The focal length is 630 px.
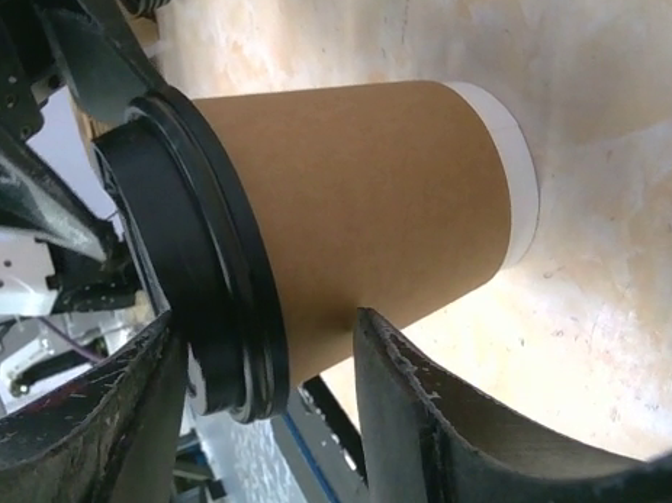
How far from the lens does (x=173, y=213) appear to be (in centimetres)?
13.0

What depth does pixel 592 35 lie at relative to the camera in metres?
0.144

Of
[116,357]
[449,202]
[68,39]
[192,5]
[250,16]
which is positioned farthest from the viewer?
[192,5]

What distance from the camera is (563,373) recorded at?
188 millimetres

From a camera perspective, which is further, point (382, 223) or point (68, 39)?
point (68, 39)

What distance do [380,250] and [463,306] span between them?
87 mm

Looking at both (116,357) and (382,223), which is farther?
(382,223)

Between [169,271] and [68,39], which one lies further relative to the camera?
[68,39]

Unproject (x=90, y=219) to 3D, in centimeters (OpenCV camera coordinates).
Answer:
(-7.5, -1.0, 18.5)

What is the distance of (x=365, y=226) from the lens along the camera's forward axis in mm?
145

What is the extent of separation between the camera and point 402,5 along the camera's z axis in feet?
0.673

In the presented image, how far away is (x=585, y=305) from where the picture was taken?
0.565 ft

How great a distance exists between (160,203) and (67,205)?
6.8 cm

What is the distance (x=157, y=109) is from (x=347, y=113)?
1.86 inches

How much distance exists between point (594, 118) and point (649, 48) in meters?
0.021

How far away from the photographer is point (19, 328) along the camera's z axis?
93.1cm

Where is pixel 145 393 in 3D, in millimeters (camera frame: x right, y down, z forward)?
(-31, 23, 99)

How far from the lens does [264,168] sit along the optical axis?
0.455 feet

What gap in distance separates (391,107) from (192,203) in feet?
0.205

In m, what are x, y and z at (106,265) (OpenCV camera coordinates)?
(-0.212, 0.013, 0.565)

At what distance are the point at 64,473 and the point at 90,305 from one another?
54.4 centimetres

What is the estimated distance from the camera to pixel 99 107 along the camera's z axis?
9.04 inches

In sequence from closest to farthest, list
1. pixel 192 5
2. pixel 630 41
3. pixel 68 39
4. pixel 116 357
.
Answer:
1. pixel 116 357
2. pixel 630 41
3. pixel 68 39
4. pixel 192 5
